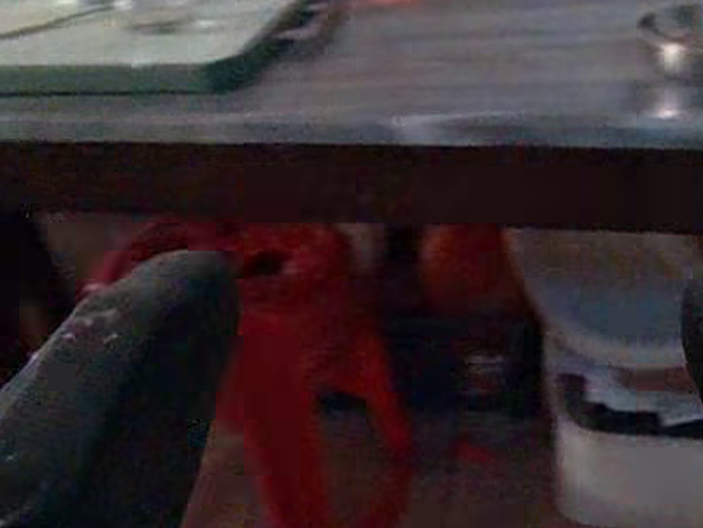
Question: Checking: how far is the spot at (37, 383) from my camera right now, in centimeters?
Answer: 7cm.

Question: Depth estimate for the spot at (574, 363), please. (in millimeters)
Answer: 892mm.

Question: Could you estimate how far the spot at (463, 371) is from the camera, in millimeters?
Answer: 1095mm.

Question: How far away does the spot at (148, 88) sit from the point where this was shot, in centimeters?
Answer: 50cm.

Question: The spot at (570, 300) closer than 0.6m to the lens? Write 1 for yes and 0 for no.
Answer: 0

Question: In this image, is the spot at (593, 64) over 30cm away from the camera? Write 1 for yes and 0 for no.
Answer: 1

